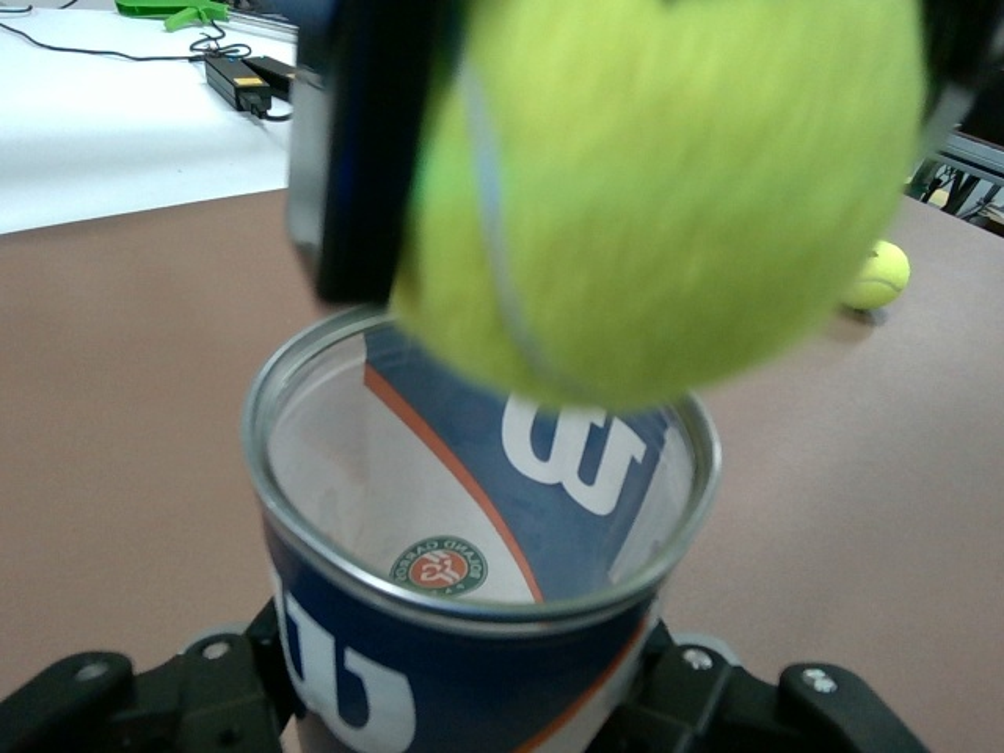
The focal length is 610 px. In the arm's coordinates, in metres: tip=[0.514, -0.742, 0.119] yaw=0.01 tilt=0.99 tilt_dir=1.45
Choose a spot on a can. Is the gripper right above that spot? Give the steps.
Can: pixel (476, 545)
Going straight down, the gripper lands at: (468, 613)
Offset right in the picture ≈ 0.000 m
Offset up in the picture ≈ 0.011 m
Picture right, in the arm's axes = (cos(yaw), sin(yaw)) = (cos(0.01), sin(0.01)) = (1.000, 0.010)
Picture up, in the arm's axes = (-sin(yaw), cos(yaw)) = (-0.010, 1.000)
Move = offset right × picture right + offset up × picture up = 0.000 × (1.000, 0.010) + 0.011 × (-0.010, 1.000) = (0.000, 0.011) m
New position = tip + move = (0.514, -0.742) + (0.000, 0.011) = (0.514, -0.731) m
Length of the move = √(0.000² + 0.011²) = 0.011 m
Lined up (within 0.02 m)? 0.011 < 0.02, so yes
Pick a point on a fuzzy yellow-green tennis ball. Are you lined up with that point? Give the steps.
Fuzzy yellow-green tennis ball: pixel (656, 181)
Going straight down, the gripper lands at: (468, 613)
Offset right in the picture ≈ 0.003 m
Offset up in the picture ≈ -0.027 m (as if seen from straight overhead; perspective puts the point's pixel above the landing spot)
Picture right, in the arm's axes = (cos(yaw), sin(yaw)) = (cos(0.01), sin(0.01)) = (1.000, 0.010)
Picture up, in the arm's axes = (-sin(yaw), cos(yaw)) = (-0.010, 1.000)
Move = offset right × picture right + offset up × picture up = 0.003 × (1.000, 0.010) + (-0.027) × (-0.010, 1.000) = (0.003, -0.027) m
New position = tip + move = (0.514, -0.742) + (0.003, -0.027) = (0.517, -0.769) m
Length of the move = √(0.003² + (-0.027)²) = 0.027 m
Lined up (within 0.02 m)? 0.027 ≥ 0.02, so no
